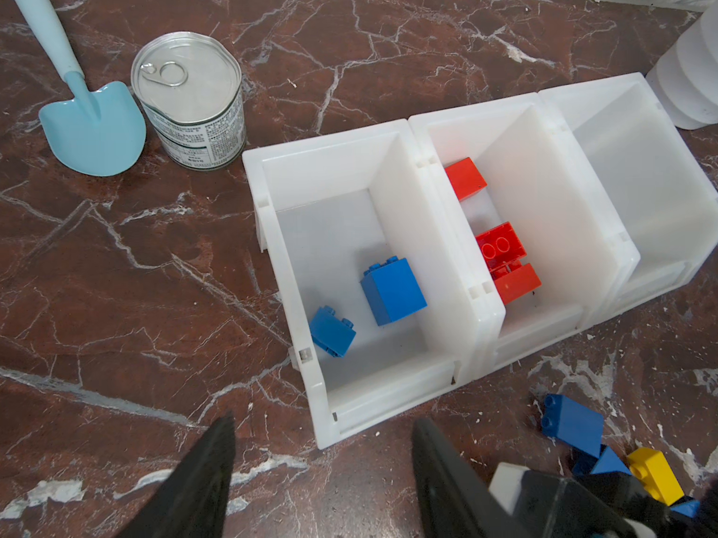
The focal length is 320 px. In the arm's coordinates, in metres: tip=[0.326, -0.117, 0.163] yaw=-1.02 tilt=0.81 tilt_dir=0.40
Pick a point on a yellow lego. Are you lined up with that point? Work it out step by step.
Yellow lego: at (648, 464)
Going straight down, the gripper lands at: (286, 399)
Offset right in the image ~ 0.290 m
Offset up in the image ~ -0.050 m
Image right, in the arm's axes = (cos(yaw), sin(yaw)) = (cos(-1.02), sin(-1.02)) = (0.523, -0.852)
Image up, in the arm's axes = (-sin(yaw), cos(yaw)) = (0.852, 0.523)
Move = offset right * image right + offset up * image up = 0.290 * (0.523, -0.852) + (-0.050) * (0.852, 0.523) = (0.109, -0.273) m
New position = tip + move = (0.326, -0.117) + (0.109, -0.273) = (0.435, -0.390) m
Distance to move = sqrt(0.109**2 + (-0.273)**2) = 0.294 m
Lined up (within 0.02 m)? 0.294 >= 0.02, so no
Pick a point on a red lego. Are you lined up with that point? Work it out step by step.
Red lego: at (463, 175)
Going straight down, the gripper lands at: (286, 399)
Offset right in the image ~ 0.159 m
Offset up in the image ~ 0.180 m
Image right, in the arm's axes = (cos(yaw), sin(yaw)) = (cos(-1.02), sin(-1.02)) = (0.523, -0.852)
Image up, in the arm's axes = (-sin(yaw), cos(yaw)) = (0.852, 0.523)
Move = offset right * image right + offset up * image up = 0.159 * (0.523, -0.852) + 0.180 * (0.852, 0.523) = (0.237, -0.041) m
New position = tip + move = (0.326, -0.117) + (0.237, -0.041) = (0.563, -0.158) m
Distance to move = sqrt(0.237**2 + (-0.041)**2) = 0.241 m
Lined up (within 0.02 m)? 0.241 >= 0.02, so no
